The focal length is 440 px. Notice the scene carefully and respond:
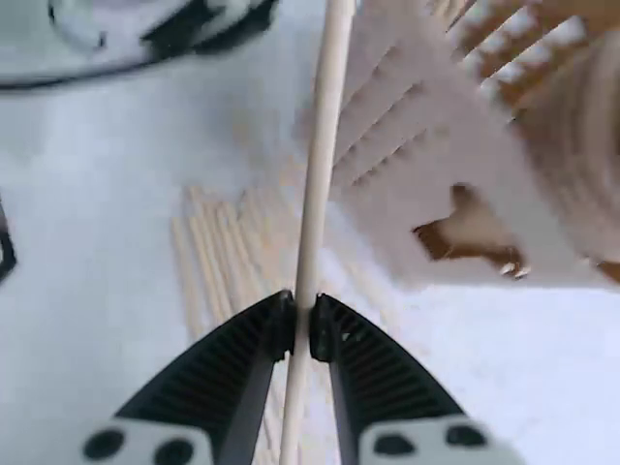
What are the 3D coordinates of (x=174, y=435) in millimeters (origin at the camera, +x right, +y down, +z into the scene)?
(-22, 36, 76)

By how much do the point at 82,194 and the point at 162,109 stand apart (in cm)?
7.3

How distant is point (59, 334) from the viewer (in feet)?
0.82

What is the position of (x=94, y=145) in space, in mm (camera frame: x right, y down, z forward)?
(-129, -49, 271)

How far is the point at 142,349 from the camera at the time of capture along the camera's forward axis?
263 mm

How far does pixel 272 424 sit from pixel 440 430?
0.21 metres

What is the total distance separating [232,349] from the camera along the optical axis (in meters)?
0.10

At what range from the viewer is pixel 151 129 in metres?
0.28

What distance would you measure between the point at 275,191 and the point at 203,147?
0.184ft

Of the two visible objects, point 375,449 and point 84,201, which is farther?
point 84,201

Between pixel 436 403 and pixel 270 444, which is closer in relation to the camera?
pixel 436 403

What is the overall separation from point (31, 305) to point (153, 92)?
149 millimetres

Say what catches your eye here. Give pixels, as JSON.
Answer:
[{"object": "beige perforated plastic basket", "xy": [435, 175]}]

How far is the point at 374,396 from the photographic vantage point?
9.0 centimetres

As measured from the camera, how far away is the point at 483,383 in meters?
0.34

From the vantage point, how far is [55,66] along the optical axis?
0.27m

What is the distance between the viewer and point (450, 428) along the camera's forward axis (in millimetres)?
79

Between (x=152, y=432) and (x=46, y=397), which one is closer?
(x=152, y=432)
